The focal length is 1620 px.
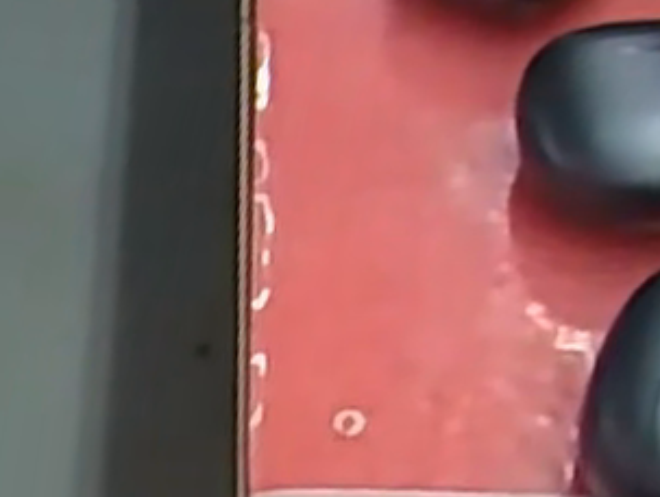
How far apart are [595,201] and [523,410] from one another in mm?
48

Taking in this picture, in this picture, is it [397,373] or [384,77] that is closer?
[397,373]

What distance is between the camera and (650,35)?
0.348m

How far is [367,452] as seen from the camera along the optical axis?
0.316 m

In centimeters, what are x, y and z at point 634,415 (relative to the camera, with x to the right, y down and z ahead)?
(5.3, 2.9, 28.7)

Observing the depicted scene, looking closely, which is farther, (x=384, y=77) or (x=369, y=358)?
(x=384, y=77)

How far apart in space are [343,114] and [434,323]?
68mm

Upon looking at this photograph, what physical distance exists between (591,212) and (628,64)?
32 mm

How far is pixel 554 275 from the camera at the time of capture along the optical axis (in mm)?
343

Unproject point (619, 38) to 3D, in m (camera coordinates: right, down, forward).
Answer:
(0.062, -0.045, 0.349)

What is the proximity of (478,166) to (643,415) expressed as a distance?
95mm

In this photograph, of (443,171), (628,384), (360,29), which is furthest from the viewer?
(360,29)

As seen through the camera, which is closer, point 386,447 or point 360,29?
point 386,447

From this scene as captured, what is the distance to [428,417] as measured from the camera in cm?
31.9

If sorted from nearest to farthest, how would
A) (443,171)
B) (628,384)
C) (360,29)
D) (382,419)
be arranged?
(628,384) → (382,419) → (443,171) → (360,29)

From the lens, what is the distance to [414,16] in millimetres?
394

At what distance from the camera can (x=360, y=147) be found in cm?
37.0

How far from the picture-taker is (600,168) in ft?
1.088

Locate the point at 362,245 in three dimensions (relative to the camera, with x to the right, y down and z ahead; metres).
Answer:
(0.007, -0.001, 0.349)

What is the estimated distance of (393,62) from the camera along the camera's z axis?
1.274 ft

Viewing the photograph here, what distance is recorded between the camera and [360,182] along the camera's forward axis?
363 mm

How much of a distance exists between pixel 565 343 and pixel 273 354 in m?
0.059
